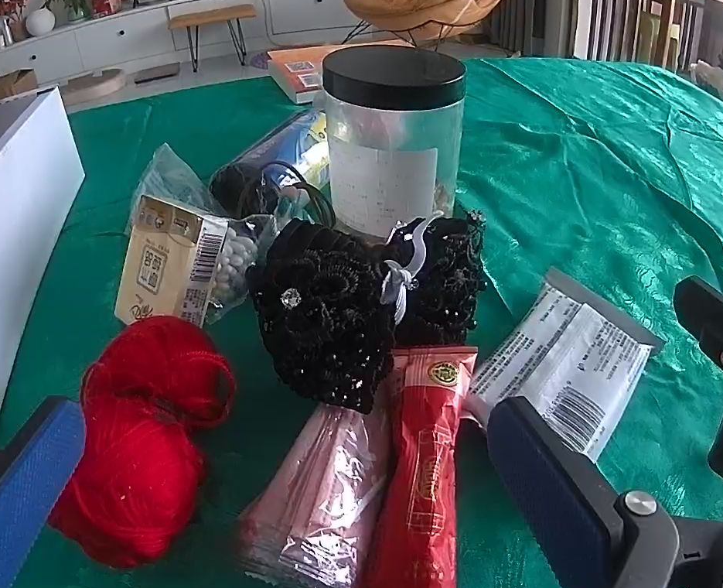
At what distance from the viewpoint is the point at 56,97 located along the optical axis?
335 mm

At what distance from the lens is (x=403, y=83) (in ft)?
0.777

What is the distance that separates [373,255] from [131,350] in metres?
0.116

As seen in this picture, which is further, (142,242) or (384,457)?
(142,242)

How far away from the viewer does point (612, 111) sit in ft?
1.729

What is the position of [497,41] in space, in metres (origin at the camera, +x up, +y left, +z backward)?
(1.499, -0.886, -2.536)

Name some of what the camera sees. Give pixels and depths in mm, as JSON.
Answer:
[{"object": "silver pouch", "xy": [563, 357], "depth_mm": 226}, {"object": "black lid", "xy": [393, 78], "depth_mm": 243}, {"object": "pink packet", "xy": [323, 497], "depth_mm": 164}, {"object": "green tablecloth", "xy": [625, 164], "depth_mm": 416}, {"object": "red sachet", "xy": [424, 497], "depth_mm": 171}]

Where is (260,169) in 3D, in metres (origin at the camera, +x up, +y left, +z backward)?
(0.080, 0.064, -0.295)

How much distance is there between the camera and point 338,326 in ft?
0.653

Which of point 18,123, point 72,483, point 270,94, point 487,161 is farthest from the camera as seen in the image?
point 270,94

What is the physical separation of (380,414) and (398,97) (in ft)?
0.523

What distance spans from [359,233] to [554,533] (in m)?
0.235

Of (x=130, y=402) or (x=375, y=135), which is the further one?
(x=375, y=135)

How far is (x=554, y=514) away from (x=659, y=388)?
0.655 ft

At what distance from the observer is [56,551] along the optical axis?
162mm

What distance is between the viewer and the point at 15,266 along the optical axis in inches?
9.96

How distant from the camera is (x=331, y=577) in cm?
14.6

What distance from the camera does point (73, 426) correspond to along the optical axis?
0.097 meters
